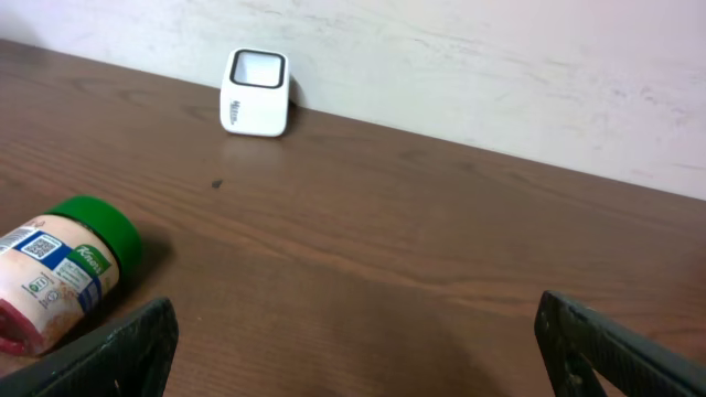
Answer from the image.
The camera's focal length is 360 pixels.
- Would the jar need a longer hook than the scanner to pull it in to the camera?
- no
- Which side of the gripper, left or right, faces toward the jar in the camera image?
- left
- After a top-bottom mirror of this image, would the jar sit in the right or left half?
- left
- Sweeping upward from the bottom border of the picture, would the jar be reached after the scanner?
- no
